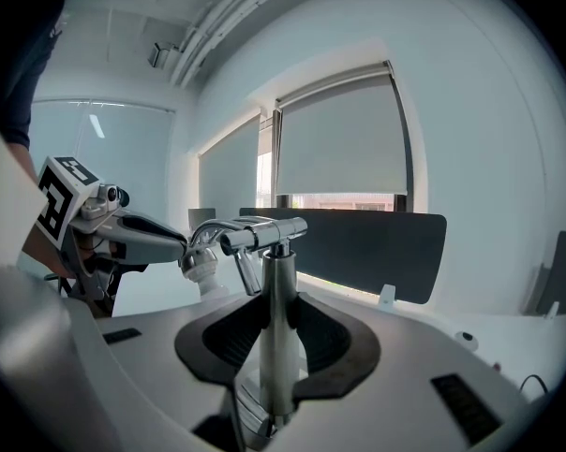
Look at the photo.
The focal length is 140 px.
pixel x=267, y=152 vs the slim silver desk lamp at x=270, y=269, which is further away pixel x=267, y=152
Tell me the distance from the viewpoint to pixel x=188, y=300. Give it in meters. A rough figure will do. 0.34 m
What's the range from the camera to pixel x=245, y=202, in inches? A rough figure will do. 41 in
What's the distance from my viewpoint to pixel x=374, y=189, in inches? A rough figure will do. 22 in
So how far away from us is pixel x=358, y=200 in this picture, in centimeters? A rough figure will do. 70 cm
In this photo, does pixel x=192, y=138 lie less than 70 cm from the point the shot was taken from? no
